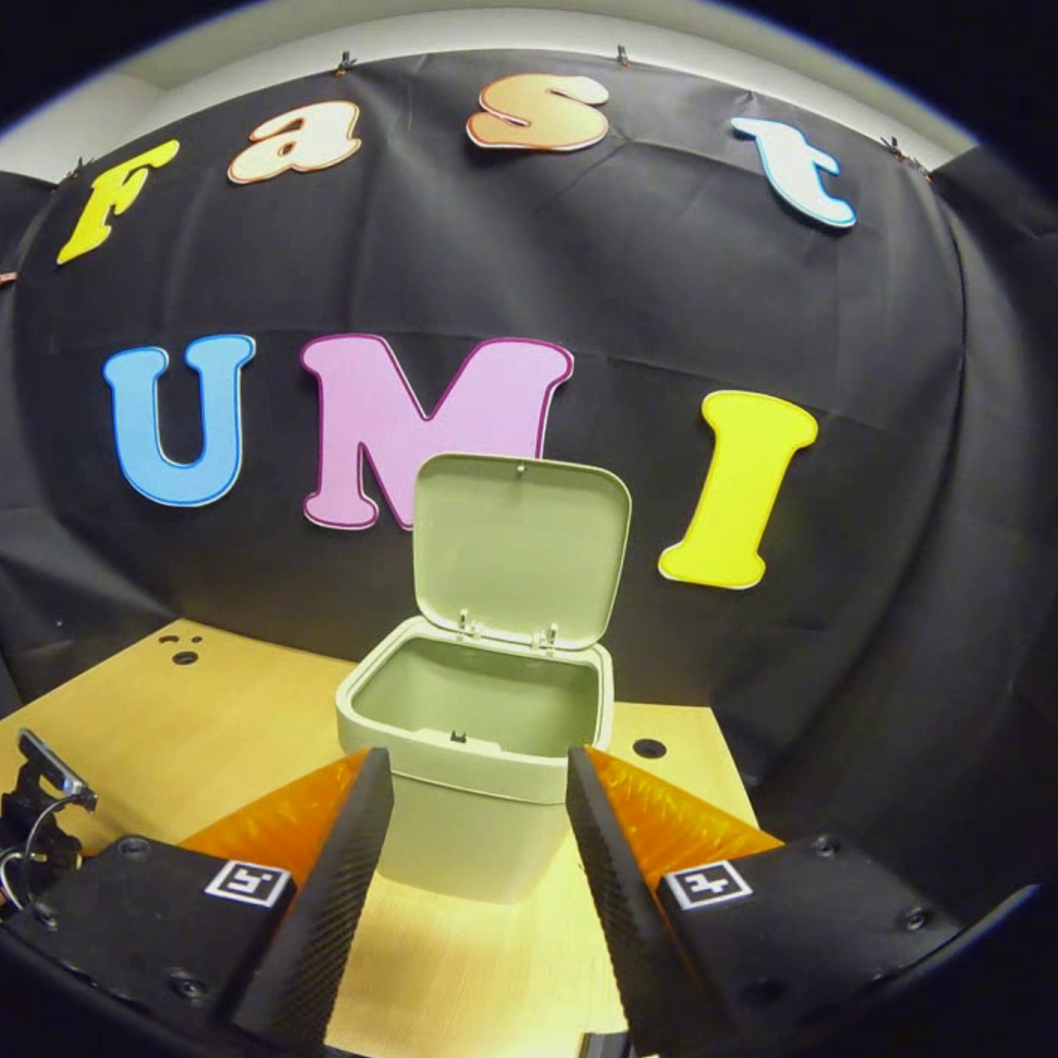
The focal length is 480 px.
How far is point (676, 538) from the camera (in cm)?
58.8
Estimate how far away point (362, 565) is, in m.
0.69
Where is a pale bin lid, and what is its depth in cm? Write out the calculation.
Location: (517, 517)
Endpoints: (413, 534), (623, 564)
Size in the image = sqrt((623 - 413)^2 + (564 - 534)^2) = 212 px
Real size ≈ 19.2 cm
Distance = focal length * real size / size in the image = 480 * 19.2 / 212 = 43.5 cm
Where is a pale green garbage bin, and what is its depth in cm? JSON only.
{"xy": [477, 692], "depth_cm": 50.8}
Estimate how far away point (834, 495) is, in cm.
50.4
